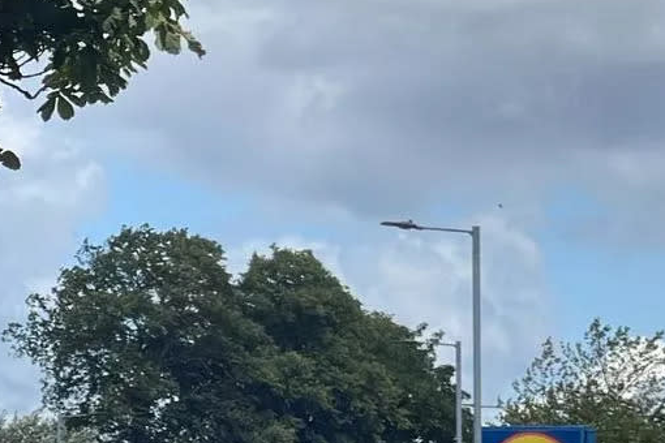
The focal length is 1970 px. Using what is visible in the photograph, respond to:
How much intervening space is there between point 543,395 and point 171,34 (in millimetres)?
48094

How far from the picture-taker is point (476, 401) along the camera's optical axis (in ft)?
131

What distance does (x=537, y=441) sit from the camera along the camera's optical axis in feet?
127

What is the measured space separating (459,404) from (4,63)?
4848 cm

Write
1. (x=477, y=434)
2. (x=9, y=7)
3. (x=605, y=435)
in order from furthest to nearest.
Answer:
1. (x=605, y=435)
2. (x=477, y=434)
3. (x=9, y=7)

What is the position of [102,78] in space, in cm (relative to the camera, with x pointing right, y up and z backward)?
(-139, 86, -1195)

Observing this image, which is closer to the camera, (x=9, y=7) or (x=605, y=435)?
(x=9, y=7)

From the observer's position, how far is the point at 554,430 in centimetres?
3852

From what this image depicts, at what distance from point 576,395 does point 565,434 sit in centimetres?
2037

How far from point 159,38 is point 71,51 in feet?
1.80

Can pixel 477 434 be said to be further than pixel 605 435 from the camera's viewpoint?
No

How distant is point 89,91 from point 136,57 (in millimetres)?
355

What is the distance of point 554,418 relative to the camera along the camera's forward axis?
57147 millimetres

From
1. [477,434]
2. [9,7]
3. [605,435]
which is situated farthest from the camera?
[605,435]

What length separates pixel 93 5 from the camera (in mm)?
11733

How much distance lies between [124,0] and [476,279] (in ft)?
93.9

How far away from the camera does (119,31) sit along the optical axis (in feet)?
38.5

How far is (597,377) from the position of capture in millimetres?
59154

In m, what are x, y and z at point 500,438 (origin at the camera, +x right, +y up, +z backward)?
(3.31, -4.29, -38.98)

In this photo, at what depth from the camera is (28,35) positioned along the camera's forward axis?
463 inches

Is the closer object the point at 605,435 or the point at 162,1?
the point at 162,1

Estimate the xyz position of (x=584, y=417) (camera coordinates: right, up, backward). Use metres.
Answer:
(7.28, -5.66, -56.85)

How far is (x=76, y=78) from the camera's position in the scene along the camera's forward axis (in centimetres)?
1180
